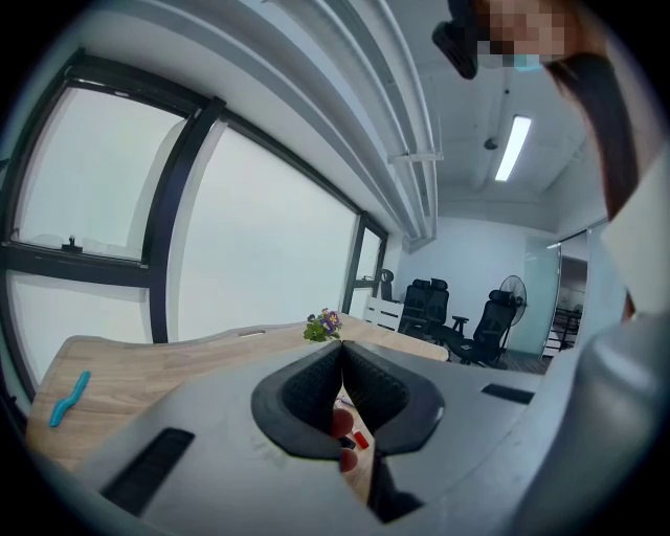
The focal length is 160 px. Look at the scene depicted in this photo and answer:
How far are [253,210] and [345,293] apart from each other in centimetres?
128.8

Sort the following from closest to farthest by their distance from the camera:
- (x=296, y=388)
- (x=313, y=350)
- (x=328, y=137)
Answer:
(x=296, y=388) → (x=313, y=350) → (x=328, y=137)

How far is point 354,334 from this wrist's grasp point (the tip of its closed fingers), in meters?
0.755

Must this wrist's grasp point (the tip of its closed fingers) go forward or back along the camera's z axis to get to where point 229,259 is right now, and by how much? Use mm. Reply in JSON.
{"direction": "forward", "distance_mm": 681}

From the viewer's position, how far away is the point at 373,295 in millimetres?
2587

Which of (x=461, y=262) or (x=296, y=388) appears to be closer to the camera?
(x=296, y=388)

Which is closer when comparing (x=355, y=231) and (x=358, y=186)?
(x=358, y=186)

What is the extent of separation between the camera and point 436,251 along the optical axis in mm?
2930

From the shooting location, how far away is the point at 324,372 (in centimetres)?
8.5

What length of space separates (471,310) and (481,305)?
209 mm

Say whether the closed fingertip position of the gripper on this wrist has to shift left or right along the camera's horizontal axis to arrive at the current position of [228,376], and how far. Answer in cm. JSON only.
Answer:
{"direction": "left", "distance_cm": 6.2}

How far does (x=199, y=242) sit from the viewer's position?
64.5 centimetres

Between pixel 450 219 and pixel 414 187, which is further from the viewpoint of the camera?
pixel 450 219

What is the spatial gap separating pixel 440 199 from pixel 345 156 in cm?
308.9

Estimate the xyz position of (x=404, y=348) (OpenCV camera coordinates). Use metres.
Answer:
(0.334, 0.417, 0.706)

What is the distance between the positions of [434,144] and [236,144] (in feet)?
4.253

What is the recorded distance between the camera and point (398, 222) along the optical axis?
2.094 m

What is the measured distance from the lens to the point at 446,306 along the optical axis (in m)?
2.147

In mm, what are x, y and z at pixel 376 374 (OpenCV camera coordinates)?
(20, 57, 72)

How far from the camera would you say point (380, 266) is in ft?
8.278

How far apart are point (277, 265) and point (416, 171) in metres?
1.510

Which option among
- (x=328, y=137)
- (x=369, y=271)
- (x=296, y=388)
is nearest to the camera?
(x=296, y=388)

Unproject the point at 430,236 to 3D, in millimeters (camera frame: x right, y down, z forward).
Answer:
(1851, -590, 2863)

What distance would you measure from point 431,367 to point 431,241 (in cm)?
354.4

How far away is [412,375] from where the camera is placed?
0.199ft

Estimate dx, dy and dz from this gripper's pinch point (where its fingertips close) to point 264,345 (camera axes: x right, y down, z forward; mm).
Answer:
(-281, 245, 405)

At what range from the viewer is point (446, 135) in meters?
1.703
